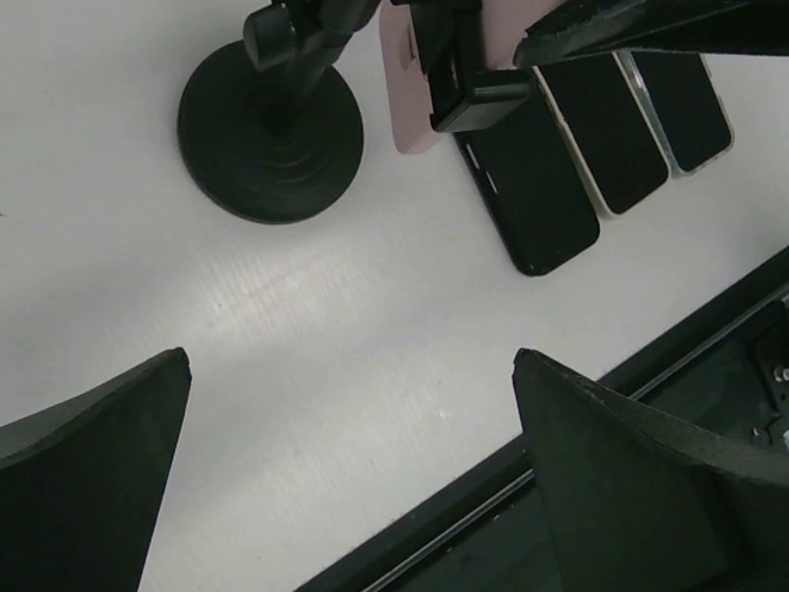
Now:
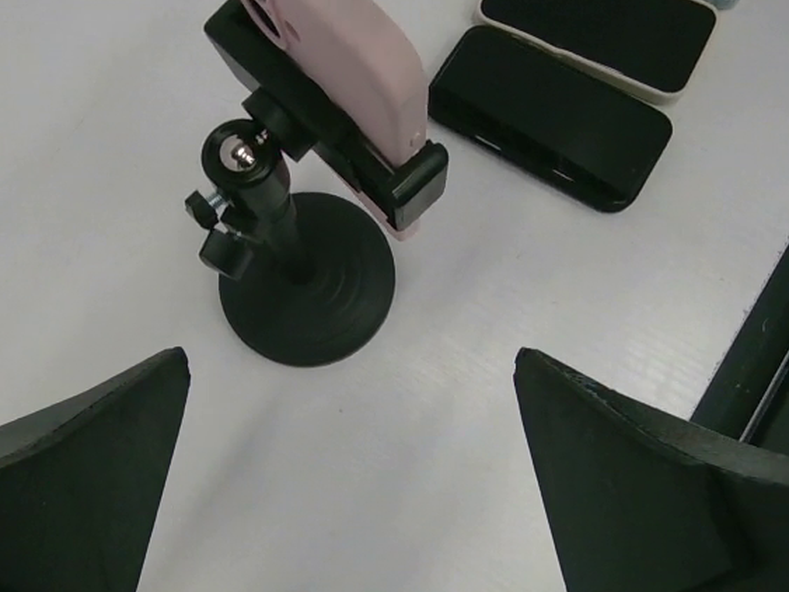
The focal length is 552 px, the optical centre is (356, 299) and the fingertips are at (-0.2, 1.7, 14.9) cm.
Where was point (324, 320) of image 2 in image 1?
[265, 177]
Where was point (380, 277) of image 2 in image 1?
[333, 184]
